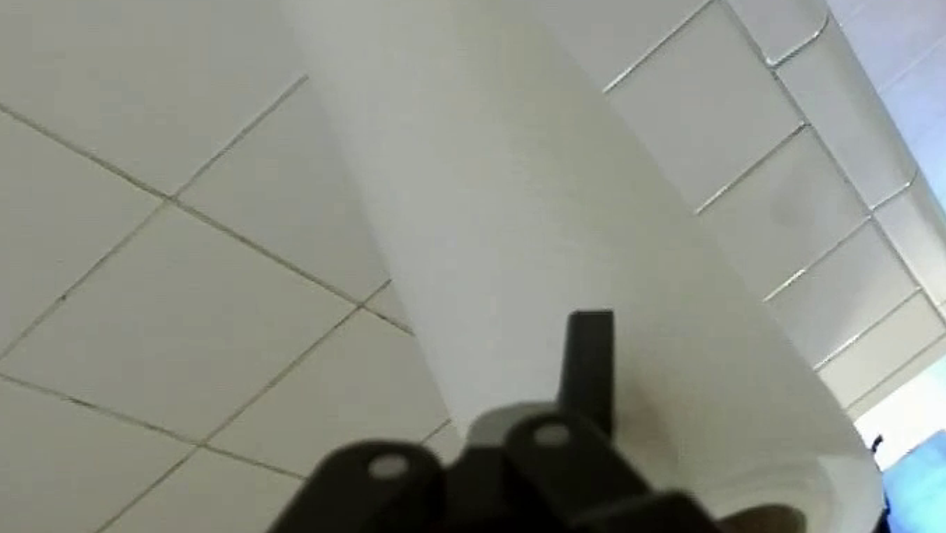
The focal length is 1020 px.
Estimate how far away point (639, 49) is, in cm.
45.9
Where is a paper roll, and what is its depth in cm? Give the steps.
Pixel: (530, 217)
Endpoints: (409, 318), (638, 144)
Apparent span = √((638 - 409)² + (318 - 144)²) = 288 px
Real span ≈ 6.1 cm
Distance from the camera = focal length · real span / apparent span = 1020 · 6.1 / 288 = 21.6 cm
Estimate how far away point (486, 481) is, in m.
0.121
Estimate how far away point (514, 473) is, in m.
0.117
